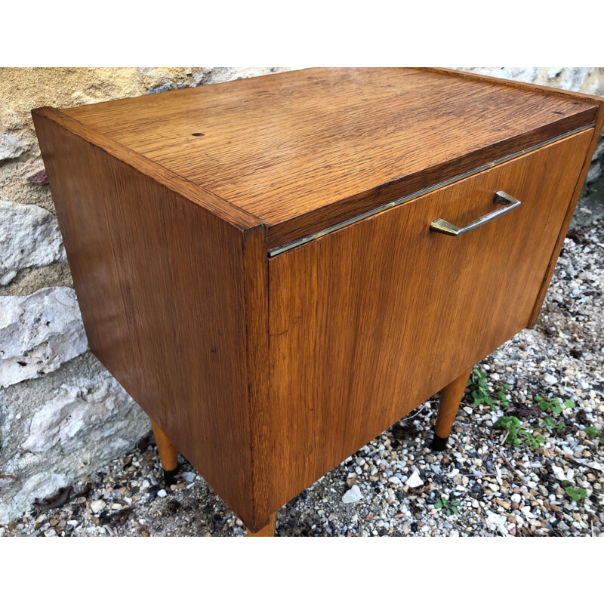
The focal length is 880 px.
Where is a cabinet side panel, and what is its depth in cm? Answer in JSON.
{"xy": [161, 304], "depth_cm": 99.0}
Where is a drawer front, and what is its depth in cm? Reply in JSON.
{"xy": [405, 308], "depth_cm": 102.1}
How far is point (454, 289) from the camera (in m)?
1.08
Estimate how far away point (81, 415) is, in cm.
140.6
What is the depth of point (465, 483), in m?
1.51
